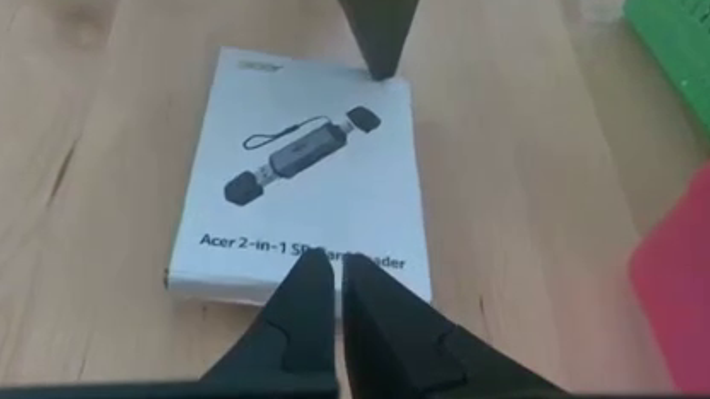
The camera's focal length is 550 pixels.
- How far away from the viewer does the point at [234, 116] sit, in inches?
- 8.6in
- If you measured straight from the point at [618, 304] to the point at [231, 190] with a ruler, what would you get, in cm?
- 15.3cm
